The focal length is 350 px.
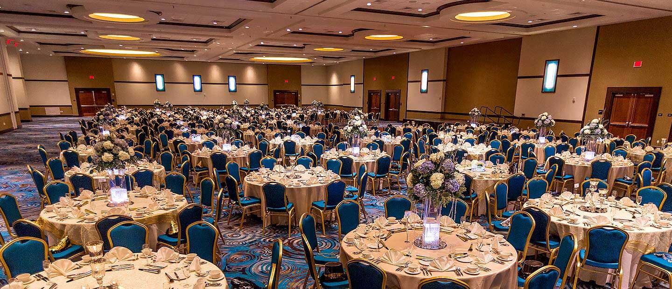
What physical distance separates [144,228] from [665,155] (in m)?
10.6

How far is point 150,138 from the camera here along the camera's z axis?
11.6m

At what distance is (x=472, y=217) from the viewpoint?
6449 mm

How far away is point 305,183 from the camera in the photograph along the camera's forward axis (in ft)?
19.6

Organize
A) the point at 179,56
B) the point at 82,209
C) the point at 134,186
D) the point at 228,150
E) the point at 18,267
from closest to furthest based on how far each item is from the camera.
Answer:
the point at 18,267
the point at 82,209
the point at 134,186
the point at 228,150
the point at 179,56

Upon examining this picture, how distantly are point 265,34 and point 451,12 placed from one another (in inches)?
306

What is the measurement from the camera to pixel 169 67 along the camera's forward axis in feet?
92.0

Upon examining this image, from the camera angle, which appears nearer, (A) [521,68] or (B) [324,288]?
(B) [324,288]

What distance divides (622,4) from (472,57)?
9169 millimetres

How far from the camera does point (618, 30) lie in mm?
12344

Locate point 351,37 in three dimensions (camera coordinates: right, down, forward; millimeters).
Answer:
(705, -4849, 15938)

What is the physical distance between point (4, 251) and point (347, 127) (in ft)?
21.8

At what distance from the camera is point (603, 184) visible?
18.9 feet

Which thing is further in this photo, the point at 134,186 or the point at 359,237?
the point at 134,186

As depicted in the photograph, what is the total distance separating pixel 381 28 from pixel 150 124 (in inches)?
428

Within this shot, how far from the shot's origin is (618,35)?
12.4m

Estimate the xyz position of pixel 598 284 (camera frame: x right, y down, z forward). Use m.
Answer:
(3.16, 1.68, 4.26)

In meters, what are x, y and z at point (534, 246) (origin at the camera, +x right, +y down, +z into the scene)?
(2.45, 1.26, 4.36)

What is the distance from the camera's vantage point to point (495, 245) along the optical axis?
340cm

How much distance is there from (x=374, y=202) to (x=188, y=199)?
156 inches

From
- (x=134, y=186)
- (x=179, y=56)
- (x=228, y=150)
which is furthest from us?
(x=179, y=56)

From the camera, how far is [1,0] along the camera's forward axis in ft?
31.9

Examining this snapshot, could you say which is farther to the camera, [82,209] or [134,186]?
[134,186]
